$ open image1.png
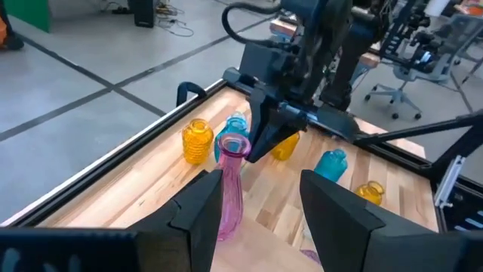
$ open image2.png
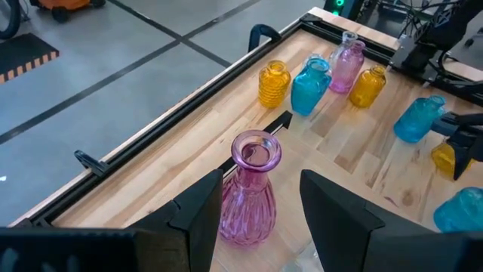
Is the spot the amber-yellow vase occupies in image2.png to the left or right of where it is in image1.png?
Right.
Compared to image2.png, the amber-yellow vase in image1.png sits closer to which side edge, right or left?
Left.
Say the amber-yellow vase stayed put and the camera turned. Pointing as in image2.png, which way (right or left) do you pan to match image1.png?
Right.
